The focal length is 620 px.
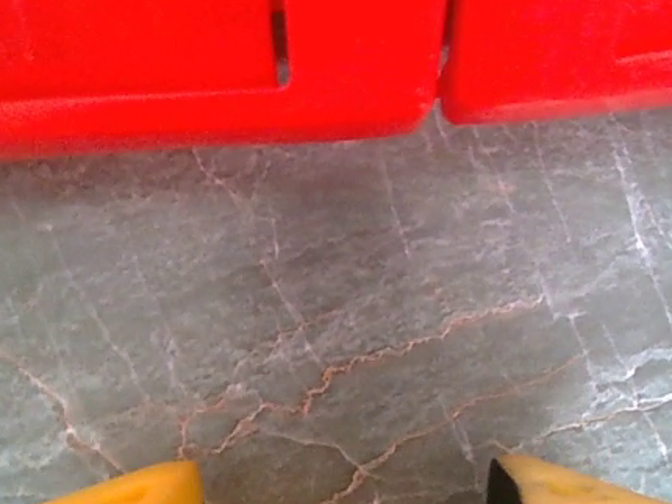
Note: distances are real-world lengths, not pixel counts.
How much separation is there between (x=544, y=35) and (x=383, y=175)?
4.0 centimetres

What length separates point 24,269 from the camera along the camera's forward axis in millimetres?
94

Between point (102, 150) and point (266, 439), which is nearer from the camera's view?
point (102, 150)

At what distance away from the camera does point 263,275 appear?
0.313 ft

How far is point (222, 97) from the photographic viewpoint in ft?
0.205

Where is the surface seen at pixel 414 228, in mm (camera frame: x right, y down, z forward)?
(12, -4, 96)

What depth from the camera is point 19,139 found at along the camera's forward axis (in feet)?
0.213

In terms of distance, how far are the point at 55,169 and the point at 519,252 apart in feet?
0.240

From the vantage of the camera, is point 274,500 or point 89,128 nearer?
point 89,128

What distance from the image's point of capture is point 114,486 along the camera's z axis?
82 mm

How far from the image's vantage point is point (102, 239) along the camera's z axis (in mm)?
95

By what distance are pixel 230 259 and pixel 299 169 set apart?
0.058 feet

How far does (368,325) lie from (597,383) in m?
0.038

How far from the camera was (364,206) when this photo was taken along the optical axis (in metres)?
0.096

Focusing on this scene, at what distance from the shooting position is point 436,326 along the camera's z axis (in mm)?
96

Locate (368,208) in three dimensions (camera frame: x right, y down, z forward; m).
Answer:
(0.005, -0.007, 0.096)

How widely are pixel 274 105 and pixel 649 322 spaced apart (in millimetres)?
71

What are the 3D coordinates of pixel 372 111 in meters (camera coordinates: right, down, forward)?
(0.004, -0.015, 0.064)

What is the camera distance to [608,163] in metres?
0.098

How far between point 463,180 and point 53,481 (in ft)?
0.258

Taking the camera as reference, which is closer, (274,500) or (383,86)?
(383,86)
